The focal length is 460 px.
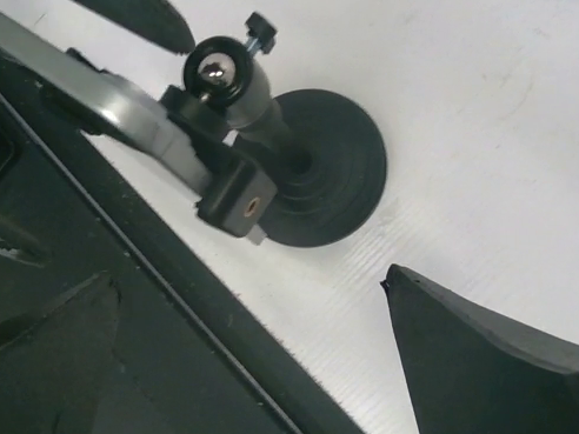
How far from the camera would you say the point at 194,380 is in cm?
32.3

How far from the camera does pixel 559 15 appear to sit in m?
0.309

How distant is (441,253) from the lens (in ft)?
0.995

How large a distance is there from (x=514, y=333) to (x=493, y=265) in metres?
0.221

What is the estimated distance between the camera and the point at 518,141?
0.996 ft

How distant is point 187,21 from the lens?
0.370 metres

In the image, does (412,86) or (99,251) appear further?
(99,251)

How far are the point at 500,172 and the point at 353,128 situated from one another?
98mm

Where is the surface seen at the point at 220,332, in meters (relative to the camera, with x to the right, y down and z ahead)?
(-0.050, 0.084, 0.330)

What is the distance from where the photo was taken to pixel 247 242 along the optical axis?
333 mm

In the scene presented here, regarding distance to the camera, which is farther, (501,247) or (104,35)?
(104,35)

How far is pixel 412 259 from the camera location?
0.307 meters

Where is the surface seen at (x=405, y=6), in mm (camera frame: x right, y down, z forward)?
(82, -150, 333)

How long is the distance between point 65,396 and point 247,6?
33.1 centimetres

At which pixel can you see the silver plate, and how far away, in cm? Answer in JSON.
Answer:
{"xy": [80, 80], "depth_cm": 11.8}

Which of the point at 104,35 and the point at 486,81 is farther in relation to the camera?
the point at 104,35

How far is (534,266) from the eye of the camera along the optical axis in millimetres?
291

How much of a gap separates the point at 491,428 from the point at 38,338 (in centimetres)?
9.0
